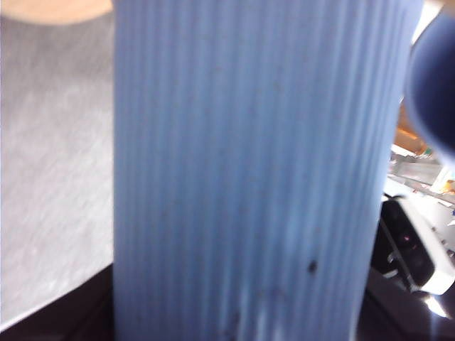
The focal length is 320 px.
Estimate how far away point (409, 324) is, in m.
0.068
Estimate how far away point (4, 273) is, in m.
0.224
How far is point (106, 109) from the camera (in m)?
0.232
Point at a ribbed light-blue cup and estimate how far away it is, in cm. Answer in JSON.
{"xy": [257, 106], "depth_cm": 5.4}
